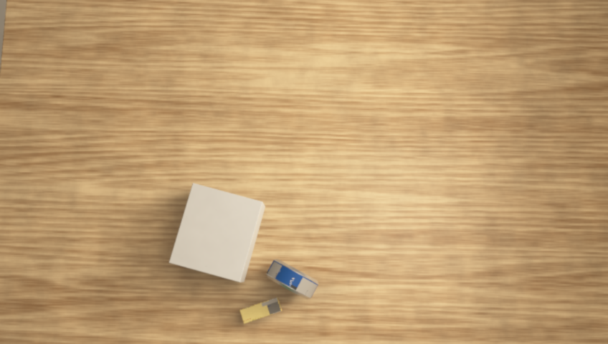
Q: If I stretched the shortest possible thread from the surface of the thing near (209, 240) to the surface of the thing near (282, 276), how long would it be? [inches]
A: 1.4 in
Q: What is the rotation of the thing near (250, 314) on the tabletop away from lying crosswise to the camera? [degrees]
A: 18 deg
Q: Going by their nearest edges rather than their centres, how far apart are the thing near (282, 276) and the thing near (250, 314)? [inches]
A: 0.9 in
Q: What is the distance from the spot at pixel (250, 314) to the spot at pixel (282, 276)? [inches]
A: 4.0 in
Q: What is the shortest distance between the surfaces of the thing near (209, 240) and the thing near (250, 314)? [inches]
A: 1.7 in
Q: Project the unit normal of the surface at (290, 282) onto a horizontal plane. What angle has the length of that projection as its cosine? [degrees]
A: 89 deg
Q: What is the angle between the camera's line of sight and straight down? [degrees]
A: 9 deg
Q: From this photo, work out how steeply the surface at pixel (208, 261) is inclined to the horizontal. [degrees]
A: 0 deg
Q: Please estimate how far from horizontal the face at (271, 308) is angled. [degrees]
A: 0 deg
